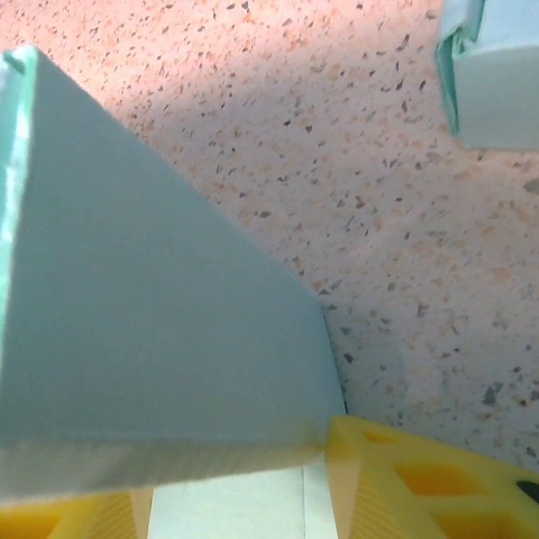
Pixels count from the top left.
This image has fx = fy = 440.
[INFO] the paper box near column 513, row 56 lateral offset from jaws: Right: 5.0 cm
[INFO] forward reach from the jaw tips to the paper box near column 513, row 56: 2.2 cm
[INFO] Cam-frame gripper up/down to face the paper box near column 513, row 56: Up
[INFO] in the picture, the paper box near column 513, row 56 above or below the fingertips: Above
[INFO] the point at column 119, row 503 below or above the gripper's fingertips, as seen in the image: Below
